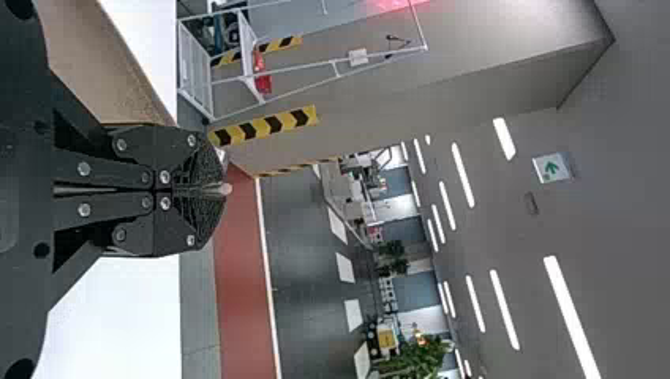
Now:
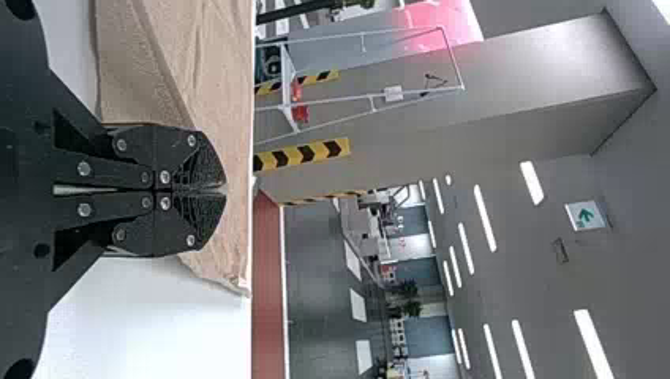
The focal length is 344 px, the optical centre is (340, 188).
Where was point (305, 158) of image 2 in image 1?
[273, 129]
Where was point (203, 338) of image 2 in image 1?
[115, 323]
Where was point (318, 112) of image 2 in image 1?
[281, 81]
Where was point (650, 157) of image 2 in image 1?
[609, 108]
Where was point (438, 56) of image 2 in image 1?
[400, 15]
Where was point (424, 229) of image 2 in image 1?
[408, 190]
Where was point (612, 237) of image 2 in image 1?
[576, 187]
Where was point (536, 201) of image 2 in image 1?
[509, 156]
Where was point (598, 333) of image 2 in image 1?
[564, 277]
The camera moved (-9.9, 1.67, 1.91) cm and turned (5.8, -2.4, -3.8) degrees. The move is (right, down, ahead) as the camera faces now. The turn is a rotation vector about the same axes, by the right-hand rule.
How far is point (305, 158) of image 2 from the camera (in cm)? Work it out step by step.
Same point in image 1: (273, 129)
Lens distortion: small
Corrected for the turn = (273, 129) rotated by (-5.8, 2.4, 3.8) degrees = (291, 161)
Shift in x = 291 − 305 = -14 px
Pixels from centre = 291 − 340 = -49 px
Depth = (focal length × move right − pixels from centre × move ahead) ÷ shift = (344 × (-9.9) − (-49) × 1.91) ÷ (-14) = (-3405.6 − (-93.59)) ÷ (-14) = -3312.01 ÷ (-14) = 236.6 cm
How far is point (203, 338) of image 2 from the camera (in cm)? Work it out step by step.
Same point in image 1: (115, 323)
Lens distortion: small
Corrected for the turn = (115, 323) rotated by (-5.8, 2.4, 3.8) degrees = (116, 345)
Shift in x = 116 − 203 = -87 px
Pixels from centre = 116 − 340 = -224 px
Depth = (focal length × move right − pixels from centre × move ahead) ÷ shift = (344 × (-9.9) − (-224) × 1.91) ÷ (-87) = (-3405.6 − (-427.84)) ÷ (-87) = -2977.76 ÷ (-87) = 34.2 cm
